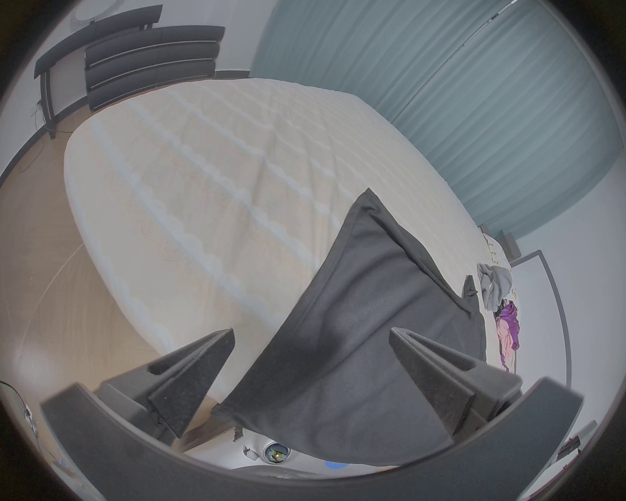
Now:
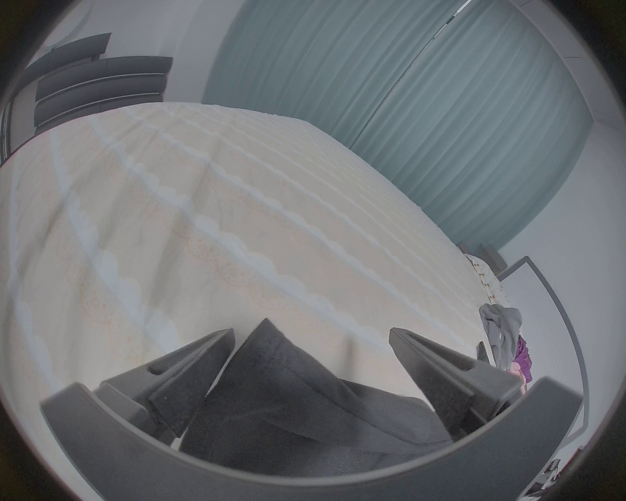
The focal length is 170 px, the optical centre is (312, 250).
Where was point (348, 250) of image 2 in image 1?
[390, 185]
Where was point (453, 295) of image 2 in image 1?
[453, 237]
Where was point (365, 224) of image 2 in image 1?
[399, 177]
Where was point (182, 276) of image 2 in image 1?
[340, 173]
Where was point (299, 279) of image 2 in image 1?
[373, 186]
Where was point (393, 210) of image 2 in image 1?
[419, 177]
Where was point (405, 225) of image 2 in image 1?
[426, 187]
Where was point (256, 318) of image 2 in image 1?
[363, 191]
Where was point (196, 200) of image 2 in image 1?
[332, 149]
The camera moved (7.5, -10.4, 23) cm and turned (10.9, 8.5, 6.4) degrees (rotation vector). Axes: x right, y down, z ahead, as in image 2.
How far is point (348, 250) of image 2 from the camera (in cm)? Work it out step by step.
Same point in image 1: (390, 185)
Lens distortion: too large to triangulate
Depth by eye ≈ 20.4 cm
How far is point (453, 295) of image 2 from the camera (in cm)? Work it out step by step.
Same point in image 1: (453, 237)
Lens distortion: too large to triangulate
Depth by eye ≈ 33.0 cm
